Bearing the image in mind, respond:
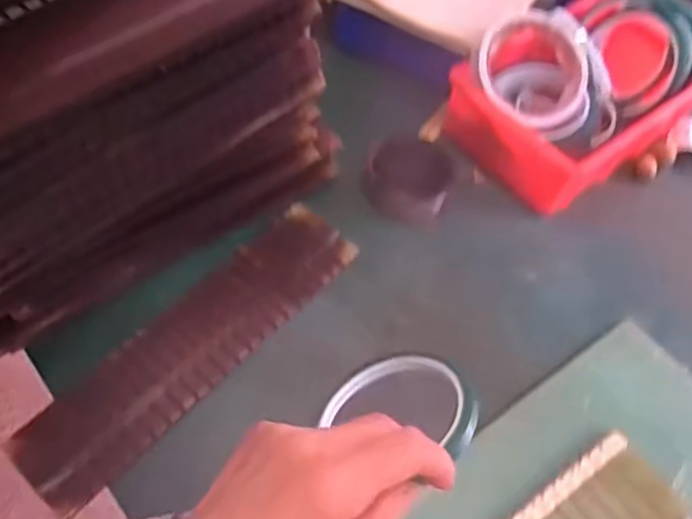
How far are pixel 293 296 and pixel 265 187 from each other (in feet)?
0.279

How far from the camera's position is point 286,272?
47.4 centimetres

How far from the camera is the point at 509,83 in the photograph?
0.571 m

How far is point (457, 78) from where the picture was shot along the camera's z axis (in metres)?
0.525

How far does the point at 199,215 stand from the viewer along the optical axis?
17.84 inches

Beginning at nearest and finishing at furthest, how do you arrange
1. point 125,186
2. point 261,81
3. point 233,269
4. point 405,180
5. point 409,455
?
point 409,455 → point 125,186 → point 261,81 → point 233,269 → point 405,180

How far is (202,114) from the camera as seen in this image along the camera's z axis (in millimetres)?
395

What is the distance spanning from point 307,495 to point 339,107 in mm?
465

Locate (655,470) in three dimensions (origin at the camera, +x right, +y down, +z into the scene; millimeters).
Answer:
(193, 132, 419)

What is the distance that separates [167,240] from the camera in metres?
0.450

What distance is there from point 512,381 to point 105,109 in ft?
1.023

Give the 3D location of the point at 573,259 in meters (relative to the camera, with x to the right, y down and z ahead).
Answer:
(0.178, 0.000, 0.522)

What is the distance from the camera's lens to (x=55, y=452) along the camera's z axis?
378 mm

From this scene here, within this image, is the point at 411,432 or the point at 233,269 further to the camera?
the point at 233,269

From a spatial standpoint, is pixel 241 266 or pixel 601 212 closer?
pixel 241 266

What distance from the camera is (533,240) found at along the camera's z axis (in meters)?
0.525

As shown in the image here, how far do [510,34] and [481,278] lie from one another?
0.203 m

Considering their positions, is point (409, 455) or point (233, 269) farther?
point (233, 269)

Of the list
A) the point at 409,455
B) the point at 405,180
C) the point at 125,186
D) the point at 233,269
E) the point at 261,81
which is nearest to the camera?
the point at 409,455

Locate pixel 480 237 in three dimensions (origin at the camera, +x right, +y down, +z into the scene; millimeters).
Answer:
(104, -17, 512)

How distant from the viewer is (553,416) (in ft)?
1.448

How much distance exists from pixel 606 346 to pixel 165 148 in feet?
1.081

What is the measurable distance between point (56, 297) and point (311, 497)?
0.766 ft
